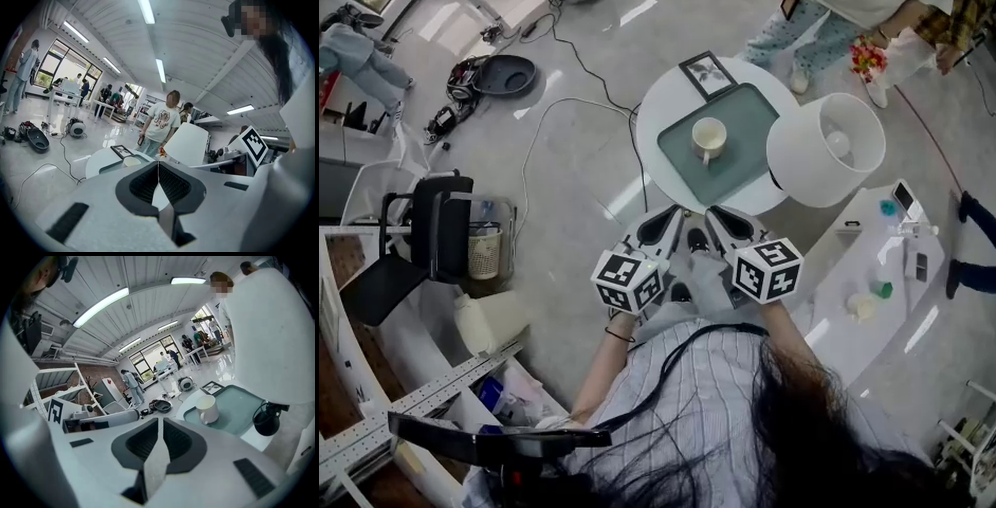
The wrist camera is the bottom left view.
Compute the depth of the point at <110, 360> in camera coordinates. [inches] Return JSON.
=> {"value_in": 138.0}
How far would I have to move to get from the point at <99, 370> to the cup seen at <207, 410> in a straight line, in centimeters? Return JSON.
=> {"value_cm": 390.2}
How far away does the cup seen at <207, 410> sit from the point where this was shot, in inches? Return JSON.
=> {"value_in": 9.0}
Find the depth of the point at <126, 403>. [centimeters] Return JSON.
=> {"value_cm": 245.3}
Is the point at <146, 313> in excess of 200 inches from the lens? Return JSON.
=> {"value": false}
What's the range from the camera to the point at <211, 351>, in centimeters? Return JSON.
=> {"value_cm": 347.1}
